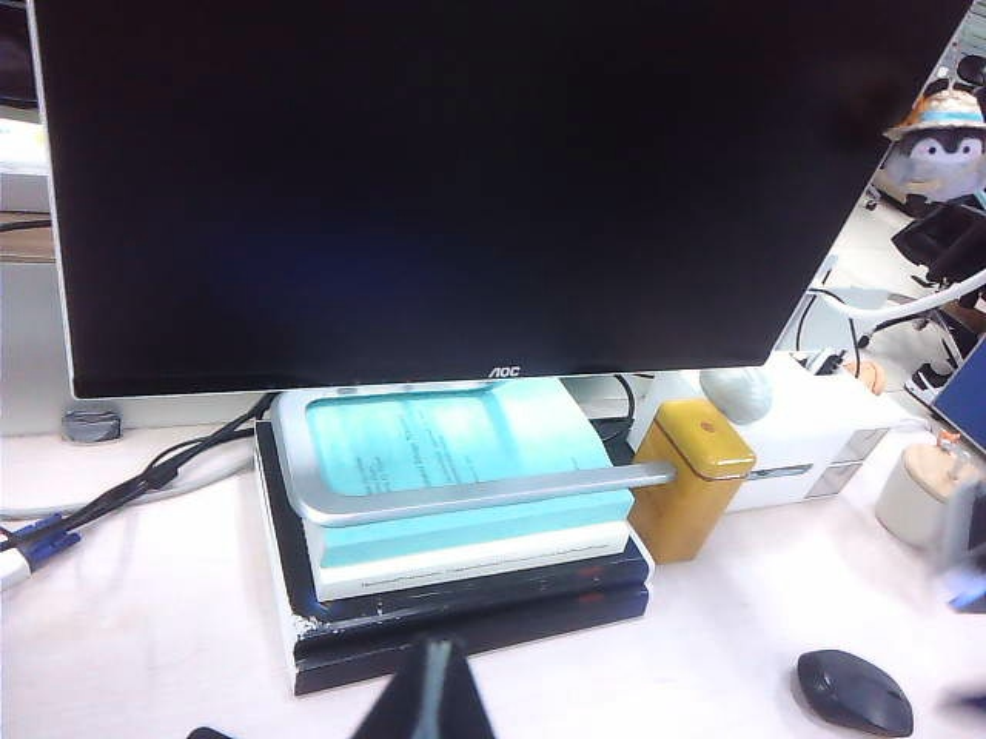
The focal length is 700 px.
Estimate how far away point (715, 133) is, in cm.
44.0
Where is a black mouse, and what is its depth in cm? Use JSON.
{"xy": [848, 688], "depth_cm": 56.0}
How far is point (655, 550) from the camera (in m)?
0.65
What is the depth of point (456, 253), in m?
0.43
